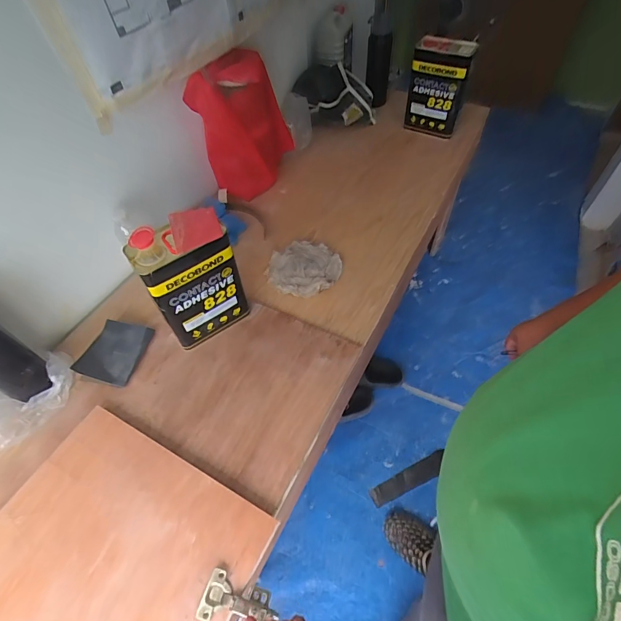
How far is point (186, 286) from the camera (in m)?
0.71
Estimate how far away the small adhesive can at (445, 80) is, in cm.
116.6
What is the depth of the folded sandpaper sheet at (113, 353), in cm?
80.4
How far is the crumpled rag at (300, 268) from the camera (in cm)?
93.9
